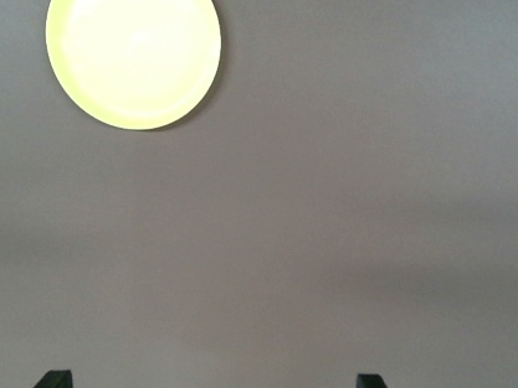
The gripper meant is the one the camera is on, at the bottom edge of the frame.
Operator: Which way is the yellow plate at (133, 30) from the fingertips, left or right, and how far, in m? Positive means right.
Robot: -0.113
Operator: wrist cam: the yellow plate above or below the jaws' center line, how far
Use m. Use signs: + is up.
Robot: 0.213
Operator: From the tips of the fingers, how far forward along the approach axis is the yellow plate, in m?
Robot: 0.379
